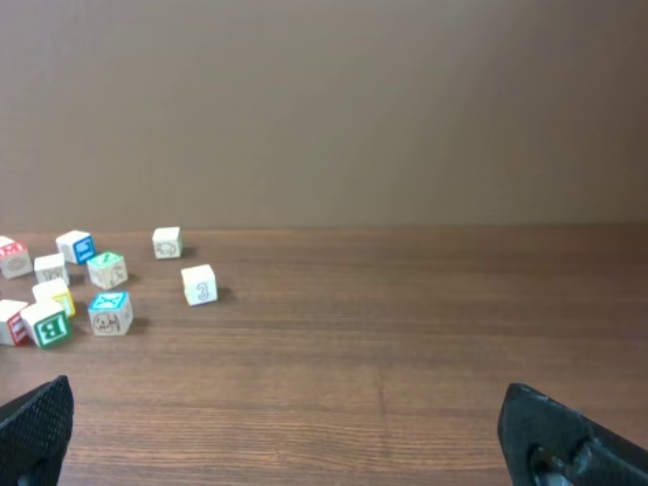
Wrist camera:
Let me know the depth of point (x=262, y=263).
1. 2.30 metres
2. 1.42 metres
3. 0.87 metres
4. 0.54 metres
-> 4
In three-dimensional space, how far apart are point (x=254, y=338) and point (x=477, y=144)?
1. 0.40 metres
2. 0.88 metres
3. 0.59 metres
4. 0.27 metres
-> 1
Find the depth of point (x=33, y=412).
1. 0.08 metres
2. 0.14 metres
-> 1
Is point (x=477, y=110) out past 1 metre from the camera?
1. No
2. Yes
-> 1
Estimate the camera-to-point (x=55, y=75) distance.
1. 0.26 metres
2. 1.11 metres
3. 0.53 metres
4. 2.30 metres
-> 3
